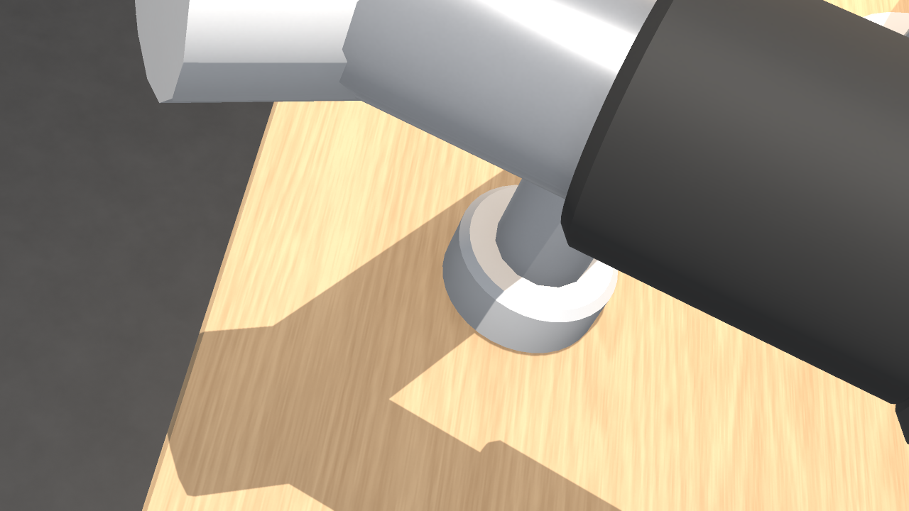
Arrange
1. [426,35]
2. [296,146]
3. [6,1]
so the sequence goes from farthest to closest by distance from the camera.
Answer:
[6,1], [296,146], [426,35]

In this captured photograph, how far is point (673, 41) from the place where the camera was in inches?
8.54

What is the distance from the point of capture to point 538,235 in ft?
1.827

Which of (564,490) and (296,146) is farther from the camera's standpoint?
(296,146)

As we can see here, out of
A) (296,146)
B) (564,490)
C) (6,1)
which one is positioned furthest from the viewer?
(6,1)

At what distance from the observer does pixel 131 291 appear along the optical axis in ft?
5.192

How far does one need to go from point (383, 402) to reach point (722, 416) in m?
0.170

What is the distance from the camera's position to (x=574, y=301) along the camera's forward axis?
580 millimetres

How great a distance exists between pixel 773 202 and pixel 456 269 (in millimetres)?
379

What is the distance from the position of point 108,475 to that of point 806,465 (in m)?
1.008

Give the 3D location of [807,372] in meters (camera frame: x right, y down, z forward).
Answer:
(0.180, 0.060, 0.644)

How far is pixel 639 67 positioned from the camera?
0.711ft

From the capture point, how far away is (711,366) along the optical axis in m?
0.628

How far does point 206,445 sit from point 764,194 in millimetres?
357

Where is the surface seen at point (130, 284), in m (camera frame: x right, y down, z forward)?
(-0.408, 0.037, 1.587)

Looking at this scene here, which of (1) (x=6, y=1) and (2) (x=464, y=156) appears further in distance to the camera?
(1) (x=6, y=1)

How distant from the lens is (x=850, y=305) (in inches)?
8.49

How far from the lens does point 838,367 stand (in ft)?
0.752

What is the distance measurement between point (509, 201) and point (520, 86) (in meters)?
0.375

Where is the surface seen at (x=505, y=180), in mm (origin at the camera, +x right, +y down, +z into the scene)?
(27, -39, 661)

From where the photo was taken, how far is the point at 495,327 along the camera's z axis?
584 mm

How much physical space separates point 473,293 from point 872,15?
367 mm
